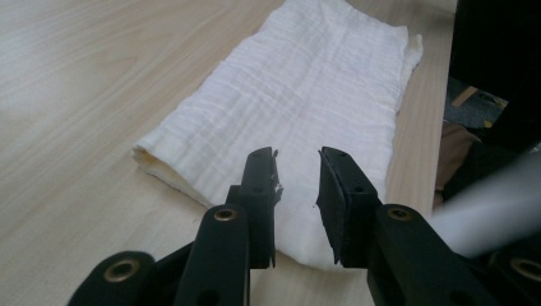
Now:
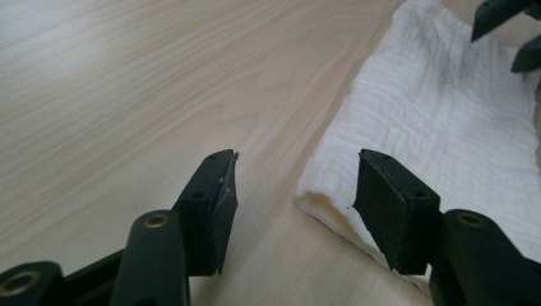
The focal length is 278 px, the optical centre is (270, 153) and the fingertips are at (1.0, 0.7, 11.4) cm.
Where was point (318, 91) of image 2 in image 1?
[194, 39]
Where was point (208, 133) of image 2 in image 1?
[92, 71]
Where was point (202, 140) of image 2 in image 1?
[87, 76]
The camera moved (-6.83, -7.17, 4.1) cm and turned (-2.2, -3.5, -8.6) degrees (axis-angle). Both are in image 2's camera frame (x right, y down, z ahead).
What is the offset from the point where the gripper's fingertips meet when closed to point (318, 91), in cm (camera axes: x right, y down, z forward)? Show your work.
Same point in image 1: (194, 39)
Lens distortion: small
Corrected for the turn = (194, 39) rotated by (2.2, 3.5, 8.6) degrees = (229, 19)
Parallax in x = 229 - 318 = -89 px
Pixels from centre = 229 - 270 = -41 px
Depth = (focal length · move right - pixels from centre · move ahead) / parallax = (278 · (-6.83) - (-41) · 4.1) / (-89) = (-1898.74 - (-168.1)) / (-89) = -1730.64 / (-89) = 19.4 cm
Right of the camera = (x - centre x) · depth / focal length = (318 - 270) · 19.4 / 278 = 3.3 cm
Down from the camera = (y - centre y) · depth / focal length = (91 - 153) · 19.4 / 278 = -4.3 cm
Offset = (right, down, depth) - fingertips = (3.3, -4.3, 19.4) - (1.0, 0.7, 11.4) = (2.3, -5.0, 8.0) cm
Would closing now pinch that exact spot? no
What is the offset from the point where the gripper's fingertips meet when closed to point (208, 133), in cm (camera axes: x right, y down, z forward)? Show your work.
Same point in image 1: (92, 71)
Lens distortion: small
Corrected for the turn = (92, 71) rotated by (2.2, 3.5, 8.6) degrees = (127, 38)
Parallax in y = 38 - 133 = -95 px
Pixels from centre = 38 - 153 = -115 px
Depth = (focal length · move down - pixels from centre · move ahead) / parallax = (278 · (-7.17) - (-115) · 4.1) / (-95) = (-1993.26 - (-471.5)) / (-95) = -1521.76 / (-95) = 16.0 cm
Right of the camera = (x - centre x) · depth / focal length = (208 - 270) · 16.0 / 278 = -3.6 cm
Down from the camera = (y - centre y) · depth / focal length = (133 - 153) · 16.0 / 278 = -1.2 cm
Offset = (right, down, depth) - fingertips = (-3.6, -1.2, 16.0) - (1.0, 0.7, 11.4) = (-4.6, -1.9, 4.6) cm
Would closing now pinch that exact spot? no
